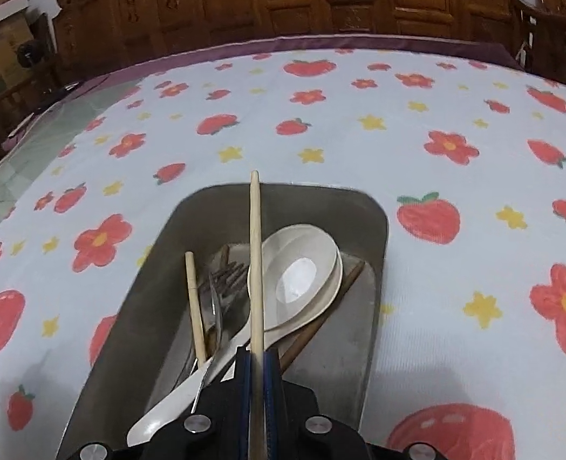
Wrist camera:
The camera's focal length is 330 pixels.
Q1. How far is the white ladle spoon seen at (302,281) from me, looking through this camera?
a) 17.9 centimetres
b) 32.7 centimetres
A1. a

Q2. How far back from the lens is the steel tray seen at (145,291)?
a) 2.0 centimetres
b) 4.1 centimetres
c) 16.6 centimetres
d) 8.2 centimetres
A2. c

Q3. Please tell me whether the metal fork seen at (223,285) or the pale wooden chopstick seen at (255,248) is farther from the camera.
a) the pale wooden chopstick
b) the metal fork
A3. b

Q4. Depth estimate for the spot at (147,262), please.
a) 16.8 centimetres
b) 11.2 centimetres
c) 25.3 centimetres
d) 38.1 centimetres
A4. a

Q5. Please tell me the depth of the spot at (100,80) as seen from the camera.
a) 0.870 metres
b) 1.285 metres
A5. b

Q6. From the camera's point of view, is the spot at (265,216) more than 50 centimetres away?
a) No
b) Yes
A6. a

